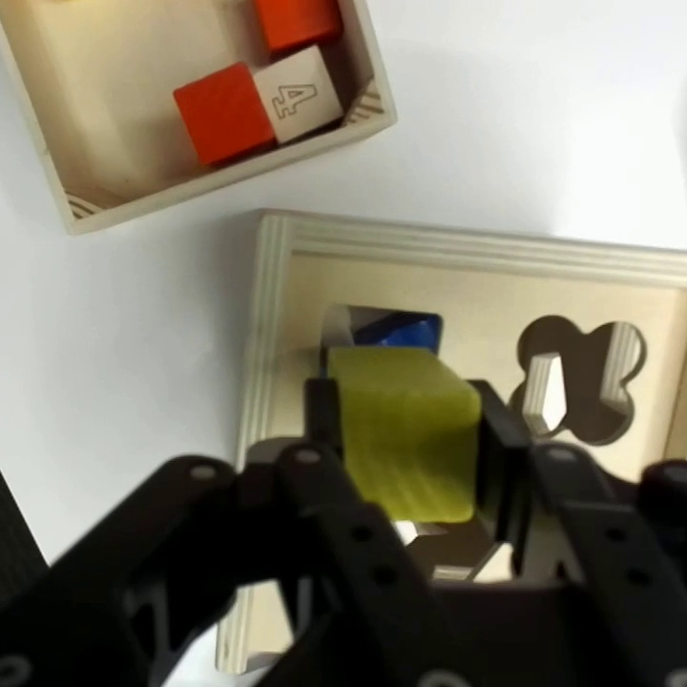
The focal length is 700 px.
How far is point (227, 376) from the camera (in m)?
0.345
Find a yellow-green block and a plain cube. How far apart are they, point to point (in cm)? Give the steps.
Yellow-green block: pixel (409, 406), depth ≈ 14.6 cm
Plain cube: pixel (218, 101), depth ≈ 25.6 cm
Difference across the image ≈ 11.3 cm
Depth difference = 25.6 - 14.6 = 11.0 cm
Straight-line distance = √(difference across the image² + depth difference²) = √(11.3² + 11.0²) = 15.8 cm
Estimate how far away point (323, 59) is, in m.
0.297
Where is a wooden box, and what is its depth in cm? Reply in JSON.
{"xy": [100, 53], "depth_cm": 30.7}
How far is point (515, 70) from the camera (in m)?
0.313
